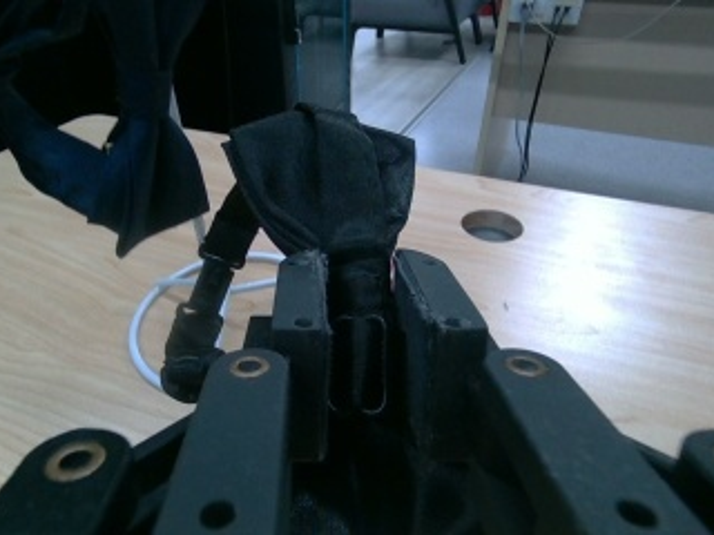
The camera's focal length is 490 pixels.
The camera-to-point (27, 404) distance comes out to ten inches.
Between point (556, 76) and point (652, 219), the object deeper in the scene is point (556, 76).
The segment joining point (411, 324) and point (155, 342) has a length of ten inches.
